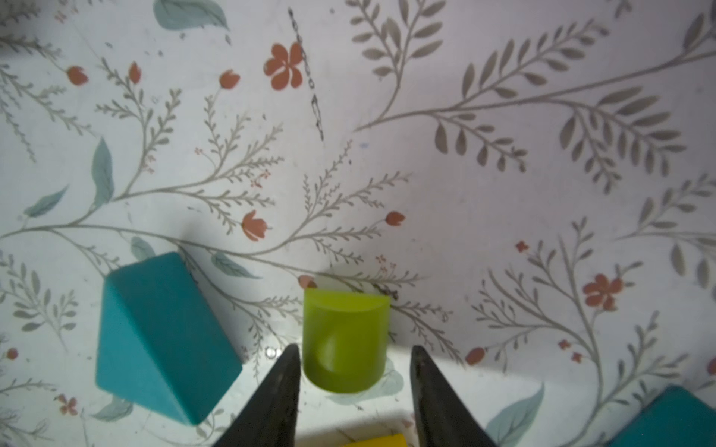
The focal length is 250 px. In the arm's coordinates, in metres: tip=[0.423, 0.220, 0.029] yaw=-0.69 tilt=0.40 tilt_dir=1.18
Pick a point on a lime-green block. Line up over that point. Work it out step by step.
Lime-green block: at (345, 336)
Spot straight below the gripper: (356, 361)
Gap right in the picture ≈ -0.003 m
Gap up in the picture ≈ 0.014 m
Picture right, in the arm's axes = (cos(yaw), sin(yaw)) = (cos(-0.69), sin(-0.69)) = (0.771, -0.637)
Picture up, in the arm's axes = (-sin(yaw), cos(yaw)) = (0.637, 0.771)
Move = gap right * picture right + gap up * picture up = -0.003 * (0.771, -0.637) + 0.014 * (0.637, 0.771) = (0.007, 0.013) m
New position = tip + move = (0.423, 0.220) + (0.007, 0.013) = (0.430, 0.233) m
Distance to move = sqrt(0.007^2 + 0.013^2) = 0.015 m
Lined up to begin with (within 0.02 m)? 0.015 < 0.02, so yes
